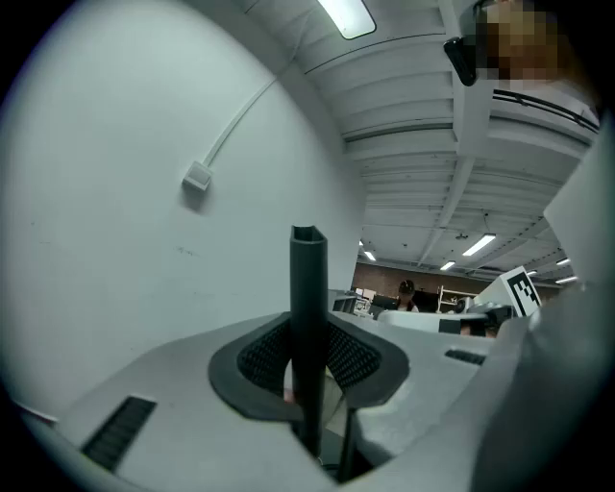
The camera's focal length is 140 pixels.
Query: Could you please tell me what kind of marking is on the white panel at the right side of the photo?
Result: A black-and-white square fiducial marker
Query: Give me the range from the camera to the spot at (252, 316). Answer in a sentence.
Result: The distance between the lens and the spot at (252, 316) is 705 mm.
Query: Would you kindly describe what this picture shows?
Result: A fisheye view from a gripper shows a dark upright piece in front of a plain white wall, with a large room, a beamed white ceiling and a person in the background.
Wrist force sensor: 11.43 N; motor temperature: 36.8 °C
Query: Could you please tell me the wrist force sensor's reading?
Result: The wrist force sensor reads 11.43 N.
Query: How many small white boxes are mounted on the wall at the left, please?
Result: One
